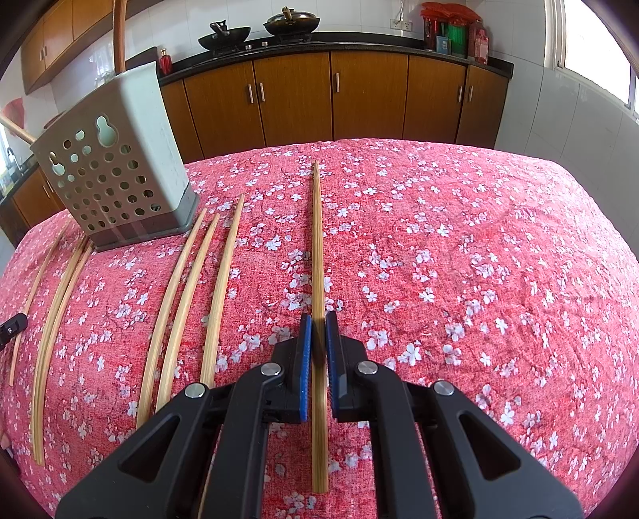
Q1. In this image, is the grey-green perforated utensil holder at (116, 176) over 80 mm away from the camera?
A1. Yes

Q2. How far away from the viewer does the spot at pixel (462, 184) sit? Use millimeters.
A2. 227 mm

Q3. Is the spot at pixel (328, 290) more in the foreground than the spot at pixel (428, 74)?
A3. Yes

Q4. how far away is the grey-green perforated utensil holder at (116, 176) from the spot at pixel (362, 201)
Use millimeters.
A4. 210 mm

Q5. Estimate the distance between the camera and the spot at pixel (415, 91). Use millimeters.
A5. 1075 mm

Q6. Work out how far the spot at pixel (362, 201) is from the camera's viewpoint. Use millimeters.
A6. 207 mm

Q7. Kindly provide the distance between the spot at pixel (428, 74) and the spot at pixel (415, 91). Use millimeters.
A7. 135 mm

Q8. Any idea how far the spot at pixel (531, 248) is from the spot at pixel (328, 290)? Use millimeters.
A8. 193 mm

